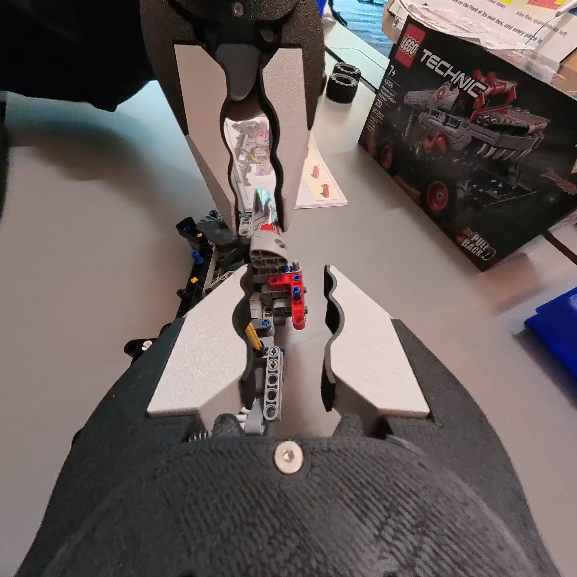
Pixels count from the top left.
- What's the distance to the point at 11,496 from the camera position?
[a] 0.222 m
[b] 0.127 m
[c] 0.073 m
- [b]
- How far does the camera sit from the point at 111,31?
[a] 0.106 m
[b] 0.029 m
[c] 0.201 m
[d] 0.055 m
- [c]
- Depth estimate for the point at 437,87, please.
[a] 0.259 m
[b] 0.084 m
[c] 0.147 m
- [a]
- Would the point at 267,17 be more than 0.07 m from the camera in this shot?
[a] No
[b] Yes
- [b]
